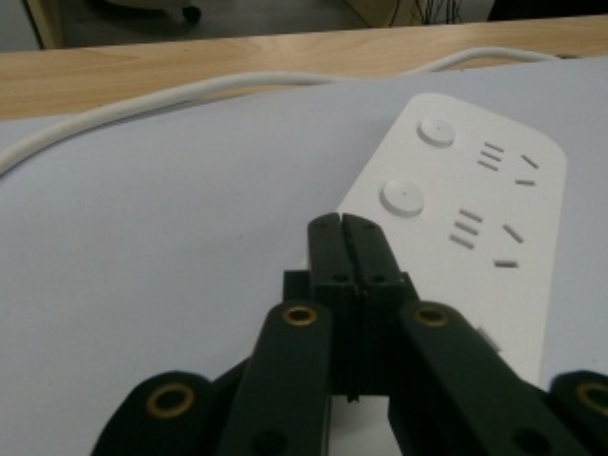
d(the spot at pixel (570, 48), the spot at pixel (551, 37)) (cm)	2
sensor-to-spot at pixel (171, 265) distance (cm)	14
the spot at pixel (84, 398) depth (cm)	11
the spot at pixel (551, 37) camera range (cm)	36
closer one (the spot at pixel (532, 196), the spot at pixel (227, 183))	spot at pixel (532, 196)
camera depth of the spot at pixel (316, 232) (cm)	10
